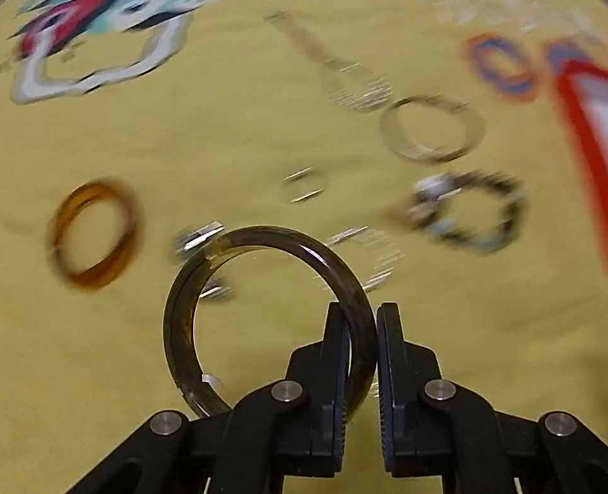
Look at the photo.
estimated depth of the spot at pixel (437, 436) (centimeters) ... 7
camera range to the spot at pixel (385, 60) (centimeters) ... 31
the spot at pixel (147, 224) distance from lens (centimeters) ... 24
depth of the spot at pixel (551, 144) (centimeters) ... 26
